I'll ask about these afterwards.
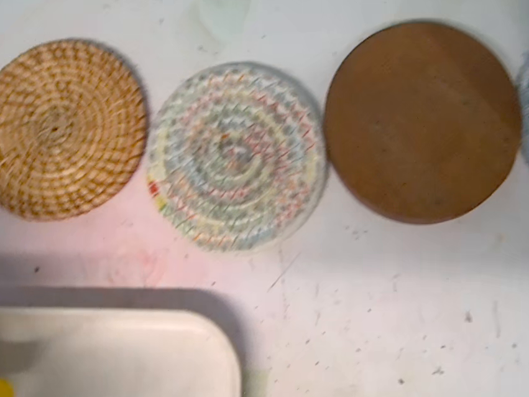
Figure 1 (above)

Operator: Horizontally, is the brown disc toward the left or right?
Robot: right
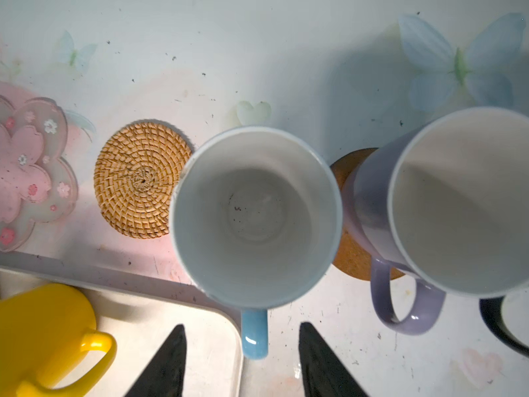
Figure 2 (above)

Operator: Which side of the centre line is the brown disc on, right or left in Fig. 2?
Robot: right
